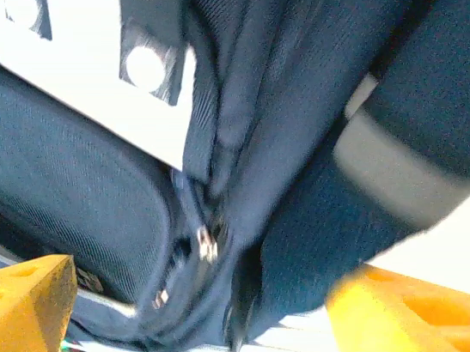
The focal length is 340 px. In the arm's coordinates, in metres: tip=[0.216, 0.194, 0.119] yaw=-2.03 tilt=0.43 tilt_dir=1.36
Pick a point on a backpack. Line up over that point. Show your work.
Backpack: pixel (138, 113)
Going straight down, the gripper lands at: (229, 217)
Offset right in the picture ~ -0.039 m
Offset up in the picture ~ 0.027 m
Picture right, in the arm's axes = (cos(yaw), sin(yaw)) = (cos(-2.03), sin(-2.03)) = (-0.443, -0.896)
Picture up, in the arm's axes = (-sin(yaw), cos(yaw)) = (0.896, -0.443)
Move = offset right * picture right + offset up * picture up = -0.039 * (-0.443, -0.896) + 0.027 * (0.896, -0.443) = (0.041, 0.023) m
New position = tip + move = (0.216, 0.194) + (0.041, 0.023) = (0.257, 0.217) m
Distance to move = sqrt(0.041**2 + 0.023**2) = 0.047 m
Already lined up (within 0.02 m)? 0.047 >= 0.02, so no
